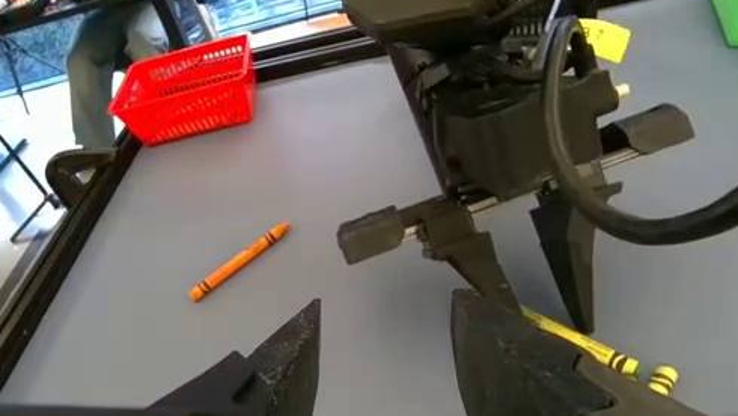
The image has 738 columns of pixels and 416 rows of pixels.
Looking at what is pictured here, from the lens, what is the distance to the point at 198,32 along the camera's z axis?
7.147 ft

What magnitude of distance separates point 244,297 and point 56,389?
13.6 cm

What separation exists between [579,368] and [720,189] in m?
0.33

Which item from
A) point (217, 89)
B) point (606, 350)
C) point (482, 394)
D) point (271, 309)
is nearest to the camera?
point (482, 394)

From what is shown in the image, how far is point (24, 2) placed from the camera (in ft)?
5.45

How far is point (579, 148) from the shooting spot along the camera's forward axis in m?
0.20

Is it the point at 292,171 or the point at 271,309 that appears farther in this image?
the point at 292,171

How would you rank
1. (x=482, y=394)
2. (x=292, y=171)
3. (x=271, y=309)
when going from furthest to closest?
(x=292, y=171) > (x=271, y=309) > (x=482, y=394)

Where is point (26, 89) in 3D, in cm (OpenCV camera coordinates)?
(-237.8, -82.3, 320.9)

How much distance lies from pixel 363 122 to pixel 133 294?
0.846 feet

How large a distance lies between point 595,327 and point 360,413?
0.13 m

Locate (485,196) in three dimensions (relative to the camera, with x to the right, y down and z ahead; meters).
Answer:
(0.059, -0.005, 0.255)

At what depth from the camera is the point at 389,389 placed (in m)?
0.26

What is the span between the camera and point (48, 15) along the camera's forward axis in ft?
5.32

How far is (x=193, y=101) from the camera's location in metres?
0.49

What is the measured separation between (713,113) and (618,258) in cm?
17.1

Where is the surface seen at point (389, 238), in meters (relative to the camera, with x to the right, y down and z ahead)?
(0.009, 0.015, 0.239)

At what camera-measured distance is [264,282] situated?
339 mm

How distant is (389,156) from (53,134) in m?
2.94

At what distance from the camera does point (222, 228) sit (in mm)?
394

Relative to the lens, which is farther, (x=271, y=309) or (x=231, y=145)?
(x=231, y=145)

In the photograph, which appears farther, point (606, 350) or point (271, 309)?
point (271, 309)

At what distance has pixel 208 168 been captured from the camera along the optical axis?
1.546 feet
